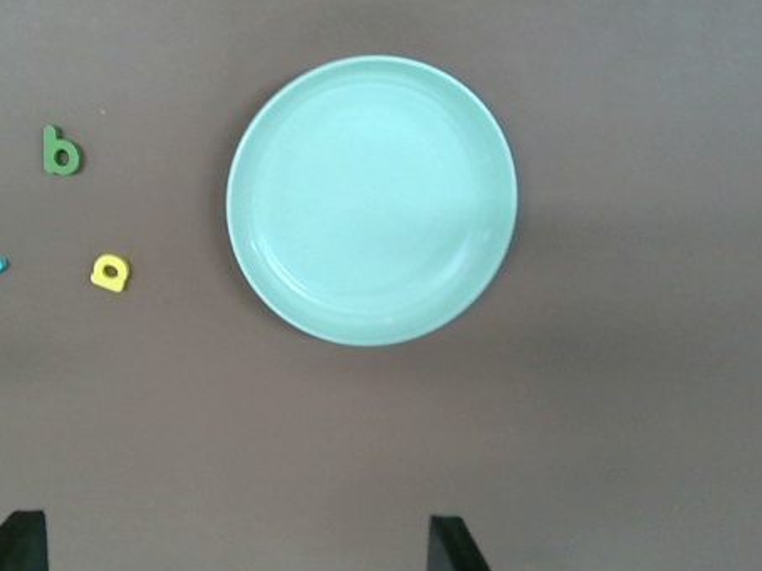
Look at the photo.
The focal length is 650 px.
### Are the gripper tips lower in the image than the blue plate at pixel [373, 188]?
yes

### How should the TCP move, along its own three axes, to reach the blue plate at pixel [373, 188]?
75 millimeters right / 98 millimeters up / 309 millimeters forward

